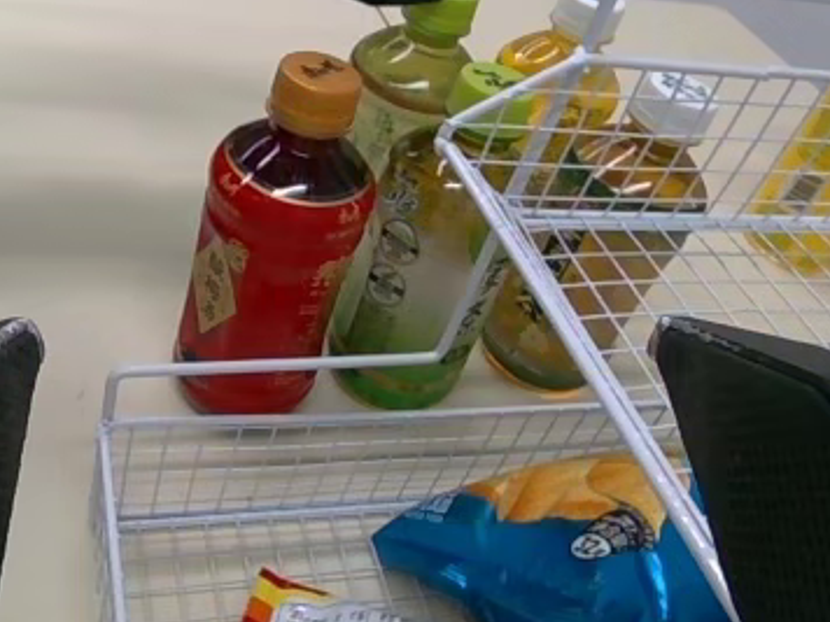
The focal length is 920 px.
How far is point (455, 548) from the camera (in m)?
0.310
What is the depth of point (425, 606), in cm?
34.1
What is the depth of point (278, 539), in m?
0.360
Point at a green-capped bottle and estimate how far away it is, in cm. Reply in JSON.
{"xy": [406, 61], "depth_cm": 36.5}
